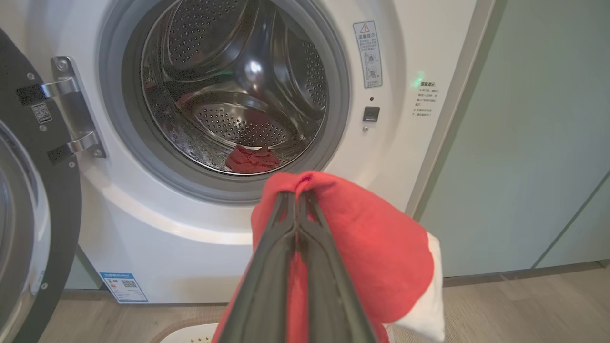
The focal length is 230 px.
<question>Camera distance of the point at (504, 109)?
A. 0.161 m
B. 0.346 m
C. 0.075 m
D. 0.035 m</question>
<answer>B</answer>
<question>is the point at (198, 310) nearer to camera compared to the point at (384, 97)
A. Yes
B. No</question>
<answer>B</answer>
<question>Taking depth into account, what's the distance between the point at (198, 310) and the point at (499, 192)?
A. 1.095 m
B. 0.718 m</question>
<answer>B</answer>
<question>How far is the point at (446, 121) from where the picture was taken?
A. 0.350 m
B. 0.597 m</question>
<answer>A</answer>
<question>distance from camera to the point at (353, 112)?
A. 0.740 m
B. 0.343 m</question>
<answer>B</answer>
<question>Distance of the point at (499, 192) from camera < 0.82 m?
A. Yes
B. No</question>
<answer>A</answer>
